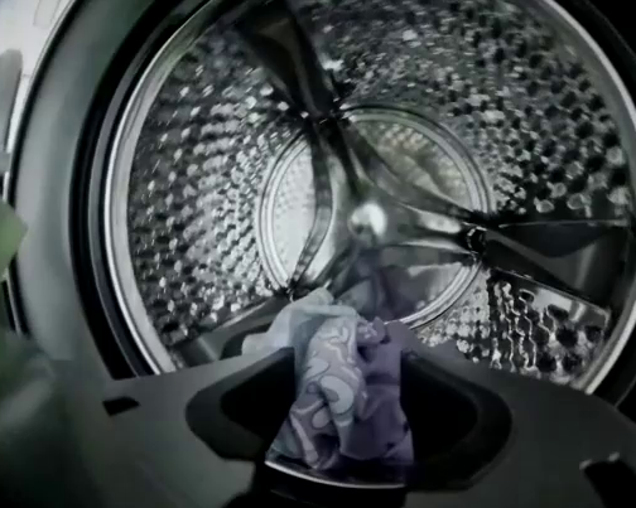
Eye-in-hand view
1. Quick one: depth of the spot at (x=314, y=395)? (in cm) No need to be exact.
Somewhere near 8 cm.
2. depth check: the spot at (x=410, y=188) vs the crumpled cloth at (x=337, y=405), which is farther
Looks like the spot at (x=410, y=188).
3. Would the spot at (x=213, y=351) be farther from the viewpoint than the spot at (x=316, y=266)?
Nope.
